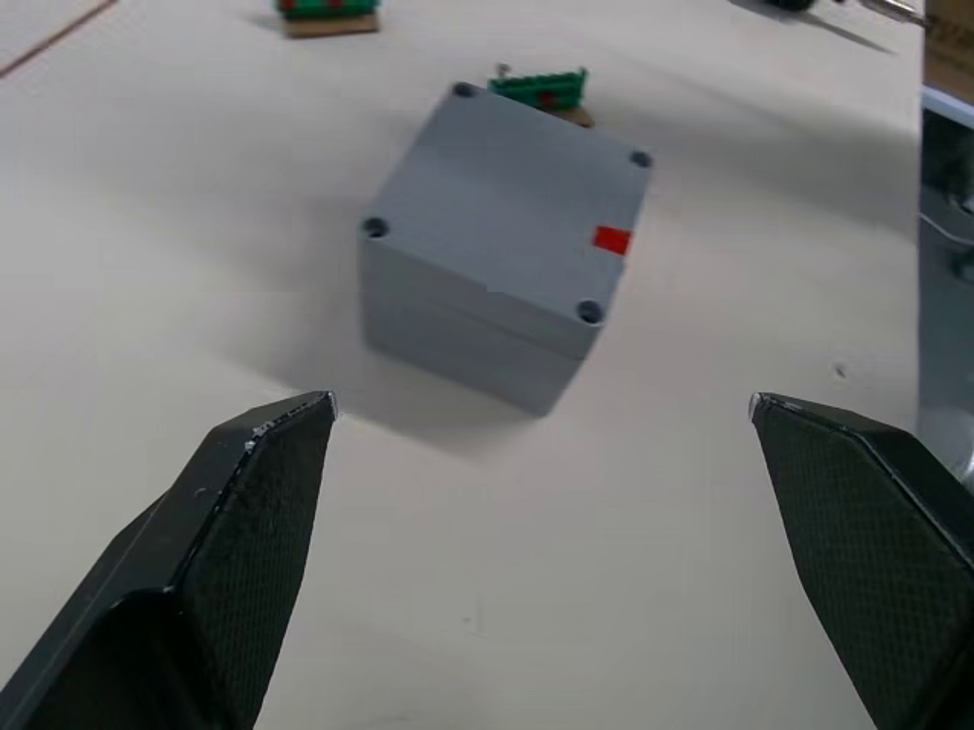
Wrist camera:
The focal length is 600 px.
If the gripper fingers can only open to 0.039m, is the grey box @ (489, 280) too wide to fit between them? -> Yes
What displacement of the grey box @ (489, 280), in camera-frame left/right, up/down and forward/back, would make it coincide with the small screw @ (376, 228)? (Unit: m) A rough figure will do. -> 0.03m left / 0.02m up / 0.01m forward
